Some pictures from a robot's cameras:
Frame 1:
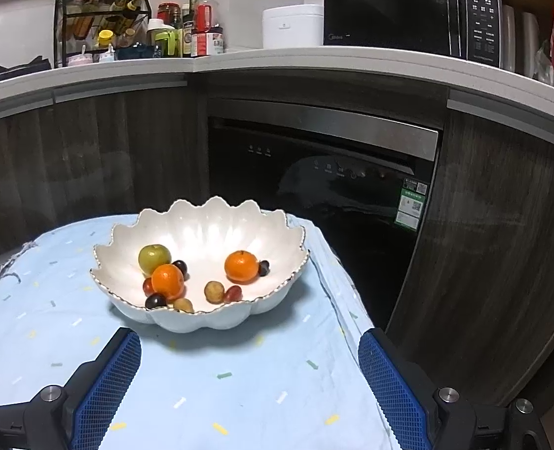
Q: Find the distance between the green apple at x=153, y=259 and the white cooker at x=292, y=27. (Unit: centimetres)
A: The distance is about 76.4 centimeters.
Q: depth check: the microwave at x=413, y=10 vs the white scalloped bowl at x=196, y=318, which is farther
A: I think the microwave.
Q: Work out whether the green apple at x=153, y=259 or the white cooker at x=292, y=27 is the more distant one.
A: The white cooker is further.
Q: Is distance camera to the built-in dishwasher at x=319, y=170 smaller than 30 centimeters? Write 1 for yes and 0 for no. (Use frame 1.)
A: 0
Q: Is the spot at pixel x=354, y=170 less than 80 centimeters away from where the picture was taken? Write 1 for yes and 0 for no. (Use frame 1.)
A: 1
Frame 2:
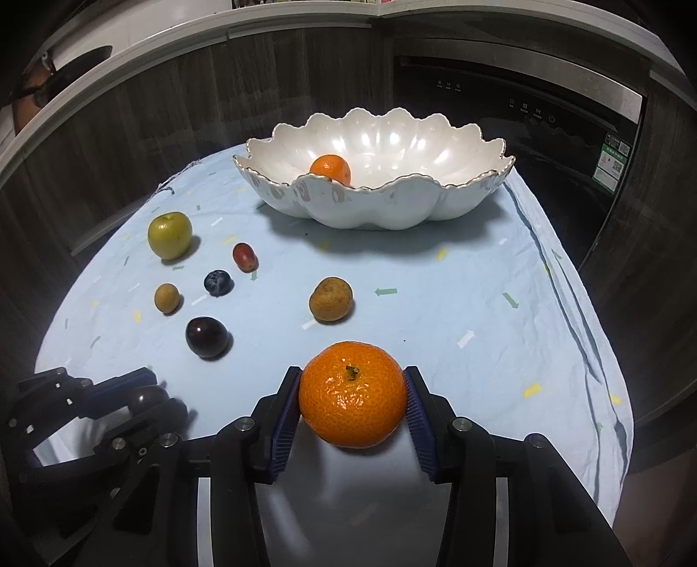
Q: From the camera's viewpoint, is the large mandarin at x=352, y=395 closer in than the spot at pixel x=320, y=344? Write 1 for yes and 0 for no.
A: 1
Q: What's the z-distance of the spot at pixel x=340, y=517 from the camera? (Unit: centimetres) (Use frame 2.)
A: That's 9.0 centimeters.
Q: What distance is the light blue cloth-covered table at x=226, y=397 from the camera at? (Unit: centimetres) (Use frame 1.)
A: 24.6 centimeters.
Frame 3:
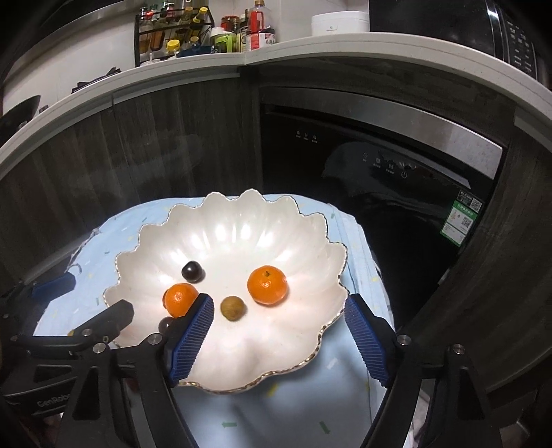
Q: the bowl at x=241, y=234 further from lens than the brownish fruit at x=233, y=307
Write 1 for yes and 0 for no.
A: 1
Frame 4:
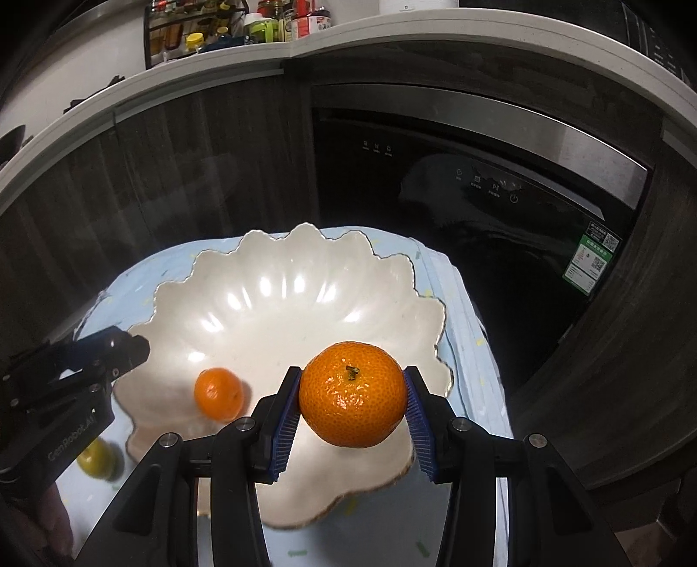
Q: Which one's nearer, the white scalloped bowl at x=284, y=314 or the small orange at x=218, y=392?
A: Going with the small orange.
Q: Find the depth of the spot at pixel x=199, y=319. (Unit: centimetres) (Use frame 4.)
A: Roughly 26.0 centimeters from the viewpoint.
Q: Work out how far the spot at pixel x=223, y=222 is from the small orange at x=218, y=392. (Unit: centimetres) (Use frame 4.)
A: It comes to 47.6 centimeters.
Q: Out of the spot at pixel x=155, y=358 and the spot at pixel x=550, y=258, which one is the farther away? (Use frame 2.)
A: I'd go with the spot at pixel x=550, y=258.
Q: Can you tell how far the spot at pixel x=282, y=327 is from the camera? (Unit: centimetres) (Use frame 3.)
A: Estimated at 21.5 centimeters.
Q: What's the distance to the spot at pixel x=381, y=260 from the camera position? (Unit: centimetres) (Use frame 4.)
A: 25.1 centimeters.
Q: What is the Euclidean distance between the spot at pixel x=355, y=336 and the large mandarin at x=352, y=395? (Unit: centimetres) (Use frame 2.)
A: 6.9 centimeters
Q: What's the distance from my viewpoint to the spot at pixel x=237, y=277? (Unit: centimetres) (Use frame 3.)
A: The camera is 27.6 centimeters from the spot at pixel x=237, y=277.
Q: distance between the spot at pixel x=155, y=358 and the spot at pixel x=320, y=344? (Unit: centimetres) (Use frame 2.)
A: approx 12.2 centimeters
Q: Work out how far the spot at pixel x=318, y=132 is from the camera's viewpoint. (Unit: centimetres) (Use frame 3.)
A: I'd estimate 41.2 centimeters.
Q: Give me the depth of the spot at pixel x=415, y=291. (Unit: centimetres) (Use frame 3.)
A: 35.7 centimeters from the camera.
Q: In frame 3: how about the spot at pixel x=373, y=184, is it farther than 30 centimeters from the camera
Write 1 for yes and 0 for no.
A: 1
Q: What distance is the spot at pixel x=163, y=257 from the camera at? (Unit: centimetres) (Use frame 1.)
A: 38.8 centimeters, roughly.
